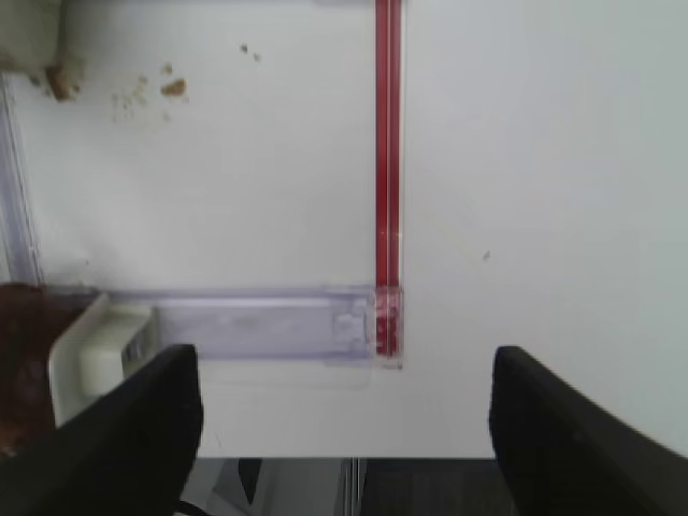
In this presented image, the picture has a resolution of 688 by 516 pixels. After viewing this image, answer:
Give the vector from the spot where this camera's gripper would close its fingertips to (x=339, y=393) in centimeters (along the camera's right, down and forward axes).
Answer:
(-0.4, 4.0, 13.3)

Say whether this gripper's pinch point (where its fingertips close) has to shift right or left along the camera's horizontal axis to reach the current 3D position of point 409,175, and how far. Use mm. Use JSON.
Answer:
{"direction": "right", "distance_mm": 27}

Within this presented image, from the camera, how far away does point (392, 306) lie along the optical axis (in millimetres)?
240

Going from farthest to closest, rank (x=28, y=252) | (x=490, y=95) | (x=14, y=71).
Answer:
(x=28, y=252)
(x=490, y=95)
(x=14, y=71)

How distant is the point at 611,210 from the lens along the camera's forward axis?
0.23m

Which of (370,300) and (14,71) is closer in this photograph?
(14,71)

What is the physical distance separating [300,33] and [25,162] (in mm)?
129

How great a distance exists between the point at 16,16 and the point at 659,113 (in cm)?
23.6

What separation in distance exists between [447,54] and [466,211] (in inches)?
2.57

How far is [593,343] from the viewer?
24.4 cm

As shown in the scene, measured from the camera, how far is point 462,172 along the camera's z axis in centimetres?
22.4

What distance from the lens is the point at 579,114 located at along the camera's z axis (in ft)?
0.71

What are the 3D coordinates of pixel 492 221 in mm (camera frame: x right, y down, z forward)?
(64, -9, 229)

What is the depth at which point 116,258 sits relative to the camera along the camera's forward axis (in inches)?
9.28

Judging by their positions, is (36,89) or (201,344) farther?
(201,344)

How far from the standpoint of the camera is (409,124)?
219 mm

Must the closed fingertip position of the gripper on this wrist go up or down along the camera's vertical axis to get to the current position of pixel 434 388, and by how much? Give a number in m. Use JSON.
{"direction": "down", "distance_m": 0.037}

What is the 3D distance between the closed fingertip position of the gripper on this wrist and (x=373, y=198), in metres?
0.12

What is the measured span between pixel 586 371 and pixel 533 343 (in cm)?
2.9

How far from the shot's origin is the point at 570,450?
0.270ft

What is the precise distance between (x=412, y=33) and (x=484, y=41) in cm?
2.9

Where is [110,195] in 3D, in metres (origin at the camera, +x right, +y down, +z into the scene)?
(-0.102, -0.020, 0.228)

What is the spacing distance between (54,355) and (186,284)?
0.213 feet

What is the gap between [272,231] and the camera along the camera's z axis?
0.760 feet

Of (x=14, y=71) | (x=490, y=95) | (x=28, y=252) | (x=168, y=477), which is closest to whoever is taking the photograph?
(x=168, y=477)

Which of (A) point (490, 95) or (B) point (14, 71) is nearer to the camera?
(B) point (14, 71)

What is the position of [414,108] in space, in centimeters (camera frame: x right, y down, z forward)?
(2.8, -5.5, 21.7)
